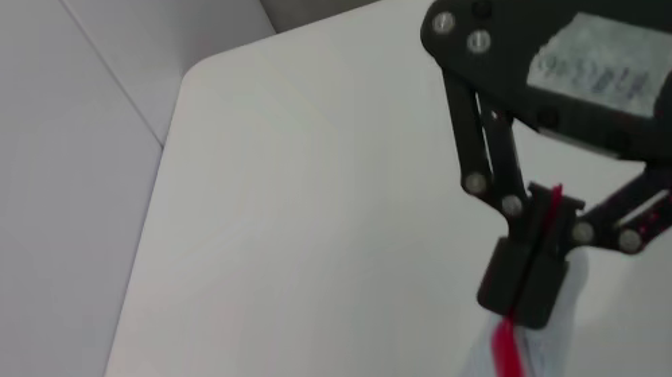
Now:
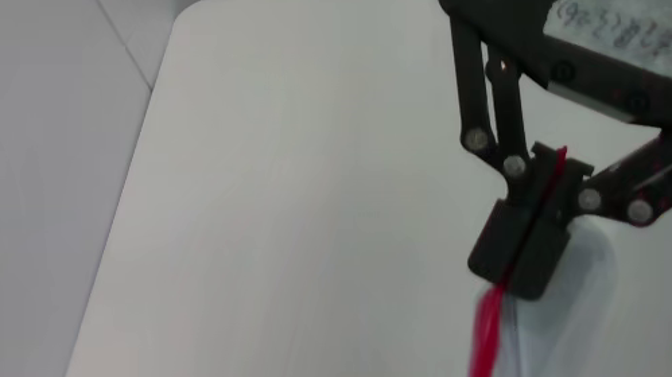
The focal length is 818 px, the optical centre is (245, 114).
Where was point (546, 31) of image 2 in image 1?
[529, 82]
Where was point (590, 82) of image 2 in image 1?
[573, 126]
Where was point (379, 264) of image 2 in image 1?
[408, 310]
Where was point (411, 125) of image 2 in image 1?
[429, 173]
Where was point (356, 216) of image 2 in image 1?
[382, 264]
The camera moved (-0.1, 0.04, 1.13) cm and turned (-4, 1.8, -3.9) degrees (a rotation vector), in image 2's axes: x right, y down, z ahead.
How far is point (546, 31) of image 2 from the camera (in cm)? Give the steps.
Match in image 1: (529, 82)
Lens distortion: small
With the camera's turn undone = (529, 82) rotated by (4, -1.8, 3.9) degrees = (505, 44)
Shift in x = 505 - 546 = -41 px
Pixels from centre = 505 - 245 = 260 px
Depth = (focal length · move right - pixels from centre · move ahead) / shift = (818 · (-0.1) - 260 · 1.13) / (-41) = (-81.8 - 293.8) / (-41) = -375.6 / (-41) = 9.2 cm
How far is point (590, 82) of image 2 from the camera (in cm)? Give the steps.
Match in image 1: (573, 126)
Lens distortion: small
With the camera's turn undone = (573, 126) rotated by (4, -1.8, 3.9) degrees = (544, 90)
Shift in x = 544 - 590 = -46 px
Pixels from centre = 544 - 245 = 299 px
Depth = (focal length · move right - pixels from centre · move ahead) / shift = (818 · (-0.1) - 299 · 1.13) / (-46) = (-81.8 - 337.87) / (-46) = -419.67 / (-46) = 9.1 cm
